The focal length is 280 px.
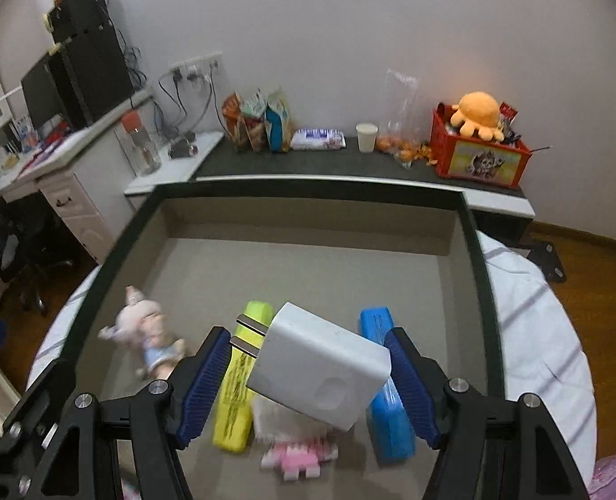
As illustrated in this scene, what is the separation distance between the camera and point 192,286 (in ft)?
0.739

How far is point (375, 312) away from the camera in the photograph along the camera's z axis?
7.18 inches

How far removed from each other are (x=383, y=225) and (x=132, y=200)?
3.376ft

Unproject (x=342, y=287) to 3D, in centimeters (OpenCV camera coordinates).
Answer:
(2.7, 2.9, 21.3)

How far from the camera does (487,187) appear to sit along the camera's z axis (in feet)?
2.534

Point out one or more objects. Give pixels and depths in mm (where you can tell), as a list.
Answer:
- blue block (385, 408): 137 mm
- pig doll (147, 334): 151 mm
- white charger plug (318, 369): 92 mm
- yellow highlighter (239, 380)

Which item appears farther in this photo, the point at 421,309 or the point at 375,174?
the point at 375,174

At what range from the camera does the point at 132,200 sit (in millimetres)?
910

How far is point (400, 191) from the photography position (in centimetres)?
20.7

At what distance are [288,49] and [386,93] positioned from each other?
377 mm

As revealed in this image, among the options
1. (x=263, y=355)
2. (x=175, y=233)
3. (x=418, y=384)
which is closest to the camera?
(x=418, y=384)

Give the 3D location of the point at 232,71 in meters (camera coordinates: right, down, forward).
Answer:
(-0.282, -0.677, 0.861)

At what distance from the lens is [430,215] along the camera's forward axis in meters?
0.211

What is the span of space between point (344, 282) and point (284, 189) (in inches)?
3.53

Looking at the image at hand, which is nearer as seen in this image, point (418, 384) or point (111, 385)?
point (418, 384)

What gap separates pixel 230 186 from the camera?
0.231 meters

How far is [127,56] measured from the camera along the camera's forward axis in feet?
2.523

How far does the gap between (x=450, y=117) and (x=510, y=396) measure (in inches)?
35.35
